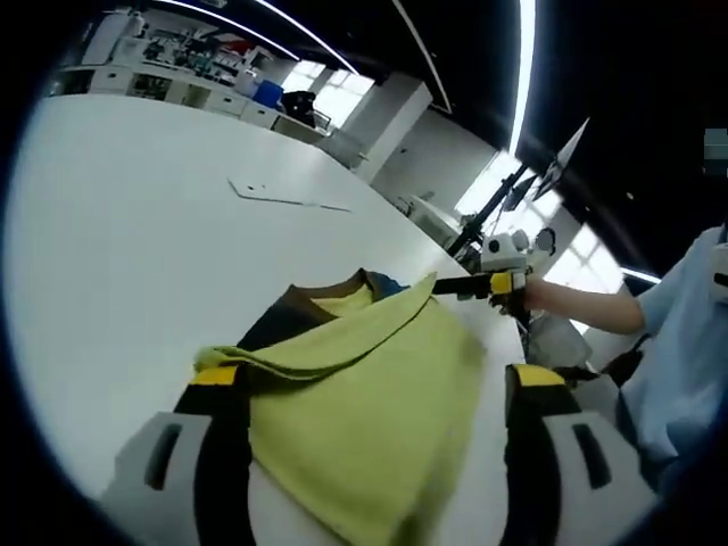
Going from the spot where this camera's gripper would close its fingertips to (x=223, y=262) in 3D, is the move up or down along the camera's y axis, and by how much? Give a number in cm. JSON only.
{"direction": "up", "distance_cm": 5.5}

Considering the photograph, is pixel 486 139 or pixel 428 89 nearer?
pixel 428 89

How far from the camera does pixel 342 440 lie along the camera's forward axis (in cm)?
12.4

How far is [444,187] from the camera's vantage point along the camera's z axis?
14.976 feet

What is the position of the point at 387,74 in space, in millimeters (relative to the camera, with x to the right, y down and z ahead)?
(269, -4165, 3950)

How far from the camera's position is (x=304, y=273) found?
25.1 centimetres

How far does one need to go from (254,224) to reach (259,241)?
33mm

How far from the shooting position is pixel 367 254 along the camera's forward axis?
0.40 m

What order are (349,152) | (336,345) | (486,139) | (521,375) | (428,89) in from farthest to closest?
(486,139)
(428,89)
(349,152)
(336,345)
(521,375)

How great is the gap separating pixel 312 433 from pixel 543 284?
41.2cm

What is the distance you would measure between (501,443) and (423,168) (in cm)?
505.8

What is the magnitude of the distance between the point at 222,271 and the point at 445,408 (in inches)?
9.75

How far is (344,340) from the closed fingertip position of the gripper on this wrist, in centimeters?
7.4

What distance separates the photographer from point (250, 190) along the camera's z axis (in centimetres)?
31.5

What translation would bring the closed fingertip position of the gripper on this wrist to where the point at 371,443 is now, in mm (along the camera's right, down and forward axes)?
(0, 71, 9)

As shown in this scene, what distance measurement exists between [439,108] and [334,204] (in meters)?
5.21

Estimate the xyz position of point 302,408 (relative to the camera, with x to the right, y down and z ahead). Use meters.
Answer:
(-0.046, 0.090, 0.128)

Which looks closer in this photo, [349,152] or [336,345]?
[336,345]

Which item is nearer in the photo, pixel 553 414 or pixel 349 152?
pixel 553 414

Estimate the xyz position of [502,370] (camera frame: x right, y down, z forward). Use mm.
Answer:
(230, 186, 360)

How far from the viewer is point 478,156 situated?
13.898 feet

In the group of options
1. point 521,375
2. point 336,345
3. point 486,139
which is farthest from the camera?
point 486,139

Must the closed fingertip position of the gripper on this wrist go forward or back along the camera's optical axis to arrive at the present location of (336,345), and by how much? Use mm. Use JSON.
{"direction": "forward", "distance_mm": 60}

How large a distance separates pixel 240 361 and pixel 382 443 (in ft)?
0.38

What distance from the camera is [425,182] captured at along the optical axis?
15.311 ft

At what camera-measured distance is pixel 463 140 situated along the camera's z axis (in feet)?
14.05

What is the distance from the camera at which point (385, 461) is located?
12.6cm
